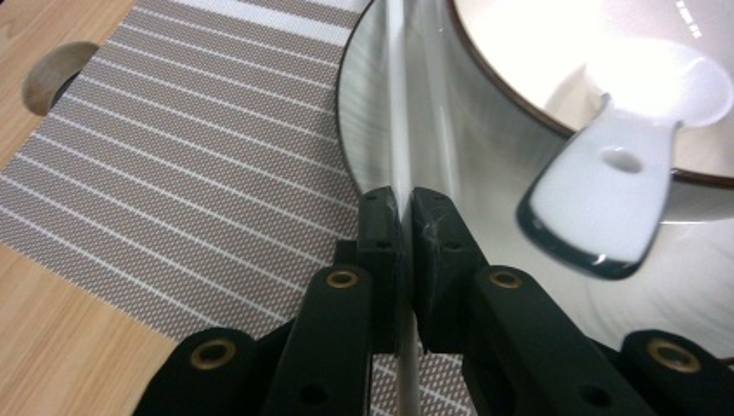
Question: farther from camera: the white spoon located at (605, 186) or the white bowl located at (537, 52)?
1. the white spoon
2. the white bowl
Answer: 2

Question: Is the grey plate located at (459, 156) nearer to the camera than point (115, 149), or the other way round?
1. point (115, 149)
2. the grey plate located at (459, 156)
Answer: 2

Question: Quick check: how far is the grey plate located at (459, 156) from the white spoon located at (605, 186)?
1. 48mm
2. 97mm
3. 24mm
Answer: 2

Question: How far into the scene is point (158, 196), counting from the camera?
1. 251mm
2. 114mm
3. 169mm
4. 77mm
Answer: 3

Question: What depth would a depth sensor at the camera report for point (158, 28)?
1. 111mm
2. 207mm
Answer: 2

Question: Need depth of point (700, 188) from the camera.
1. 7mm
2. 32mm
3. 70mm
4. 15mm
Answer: 3

